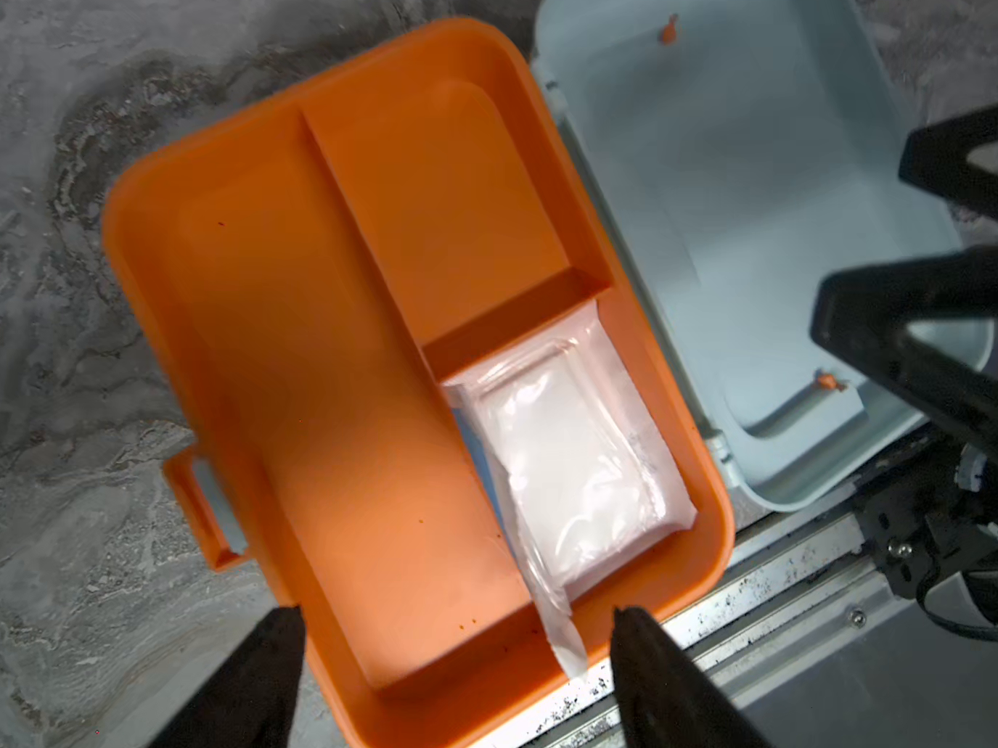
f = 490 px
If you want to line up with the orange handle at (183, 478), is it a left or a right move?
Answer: left
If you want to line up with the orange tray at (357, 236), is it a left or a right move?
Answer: left
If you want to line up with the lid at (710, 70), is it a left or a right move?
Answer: right
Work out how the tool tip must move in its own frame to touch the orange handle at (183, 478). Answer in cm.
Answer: left: 10.2 centimeters / down: 2.8 centimeters / forward: 8.1 centimeters
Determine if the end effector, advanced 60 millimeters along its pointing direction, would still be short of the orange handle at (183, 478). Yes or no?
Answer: yes
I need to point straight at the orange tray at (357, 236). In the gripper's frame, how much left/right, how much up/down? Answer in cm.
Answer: left: 4.1 centimeters / up: 4.4 centimeters
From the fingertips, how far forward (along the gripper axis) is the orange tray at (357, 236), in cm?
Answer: 13.3 centimeters
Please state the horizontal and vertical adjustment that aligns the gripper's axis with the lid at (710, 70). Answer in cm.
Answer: right: 11.8 centimeters / up: 10.1 centimeters
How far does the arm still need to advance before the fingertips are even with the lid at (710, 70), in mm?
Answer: 199 millimeters
